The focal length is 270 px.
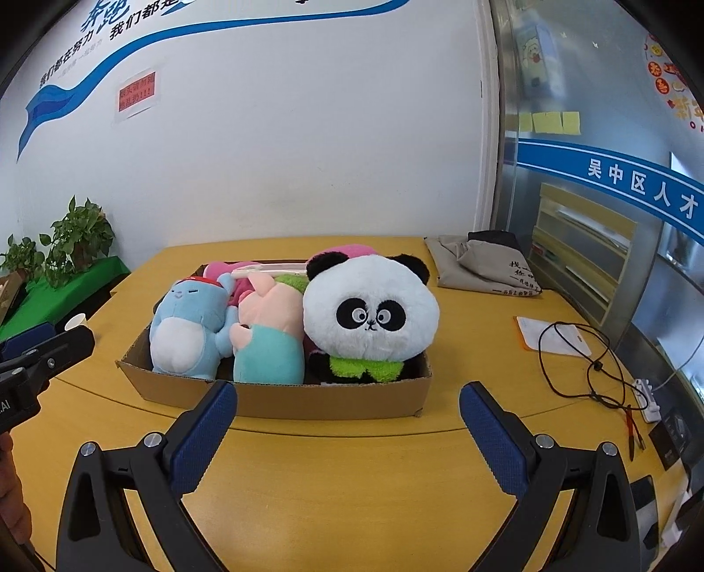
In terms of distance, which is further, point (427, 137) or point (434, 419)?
point (427, 137)

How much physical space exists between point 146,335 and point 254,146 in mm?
745

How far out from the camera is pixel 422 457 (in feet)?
0.934

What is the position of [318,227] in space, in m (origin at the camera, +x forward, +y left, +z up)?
(0.963, 0.111, 0.278)

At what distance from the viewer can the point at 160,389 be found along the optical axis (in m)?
0.301

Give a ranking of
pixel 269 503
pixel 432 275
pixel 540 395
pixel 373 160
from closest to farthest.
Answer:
1. pixel 269 503
2. pixel 540 395
3. pixel 432 275
4. pixel 373 160

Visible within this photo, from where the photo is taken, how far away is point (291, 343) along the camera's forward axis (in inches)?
13.08

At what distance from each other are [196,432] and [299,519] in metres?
0.241

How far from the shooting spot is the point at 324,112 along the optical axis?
0.740 meters

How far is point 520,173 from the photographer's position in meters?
0.763

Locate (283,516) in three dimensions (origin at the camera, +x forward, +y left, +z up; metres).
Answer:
(0.219, 0.071, -0.234)

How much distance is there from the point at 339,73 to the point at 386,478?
105.9cm

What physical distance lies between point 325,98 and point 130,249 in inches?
43.03

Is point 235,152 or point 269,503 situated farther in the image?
point 235,152

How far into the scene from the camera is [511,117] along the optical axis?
681 millimetres

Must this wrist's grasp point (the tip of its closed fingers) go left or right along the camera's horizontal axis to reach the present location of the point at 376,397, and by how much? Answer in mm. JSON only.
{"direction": "right", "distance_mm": 31}

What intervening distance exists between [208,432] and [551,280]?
0.929 m

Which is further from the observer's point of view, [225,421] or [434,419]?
[434,419]

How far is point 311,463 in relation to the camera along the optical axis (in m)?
0.282

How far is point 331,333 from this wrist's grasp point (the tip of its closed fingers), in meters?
0.169

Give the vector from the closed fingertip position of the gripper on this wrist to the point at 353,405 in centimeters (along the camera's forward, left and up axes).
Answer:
(18.1, -0.5, -8.9)

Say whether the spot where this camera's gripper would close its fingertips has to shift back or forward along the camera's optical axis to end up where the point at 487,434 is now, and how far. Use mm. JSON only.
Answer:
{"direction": "back", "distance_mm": 49}

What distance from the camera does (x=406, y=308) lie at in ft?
0.963

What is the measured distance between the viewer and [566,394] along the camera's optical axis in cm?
33.1

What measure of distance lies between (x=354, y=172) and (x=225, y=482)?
0.923 meters

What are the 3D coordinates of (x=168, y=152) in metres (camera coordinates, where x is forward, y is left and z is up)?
(0.759, 0.710, 0.594)

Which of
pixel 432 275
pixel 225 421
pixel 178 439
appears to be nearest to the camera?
pixel 178 439
